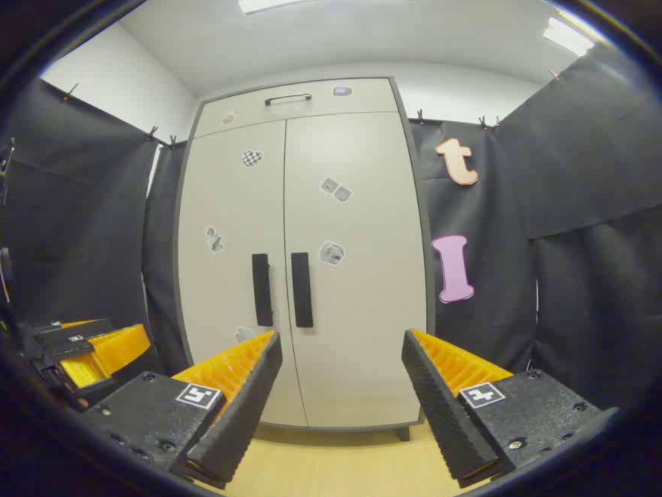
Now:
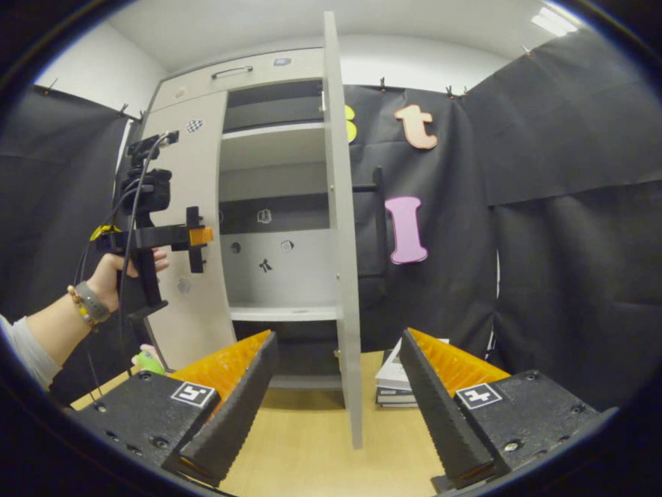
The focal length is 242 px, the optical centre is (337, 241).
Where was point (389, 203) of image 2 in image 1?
[437, 243]
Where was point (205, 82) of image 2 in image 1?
[257, 108]
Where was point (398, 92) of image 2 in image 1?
[436, 125]
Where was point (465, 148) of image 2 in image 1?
[503, 181]
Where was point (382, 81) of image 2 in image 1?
[419, 113]
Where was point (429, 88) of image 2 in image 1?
[464, 120]
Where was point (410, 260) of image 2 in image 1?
[458, 298]
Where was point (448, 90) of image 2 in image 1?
[481, 121]
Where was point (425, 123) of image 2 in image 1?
[465, 158]
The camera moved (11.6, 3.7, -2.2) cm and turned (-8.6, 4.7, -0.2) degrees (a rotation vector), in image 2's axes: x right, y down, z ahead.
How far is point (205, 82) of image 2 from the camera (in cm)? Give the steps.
In image 1: (257, 108)
Lens distortion: too large to triangulate
Estimated depth ~ 43.0 cm
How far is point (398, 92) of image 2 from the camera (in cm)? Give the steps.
In image 1: (436, 125)
Lens distortion: too large to triangulate
Estimated depth ~ 100.3 cm
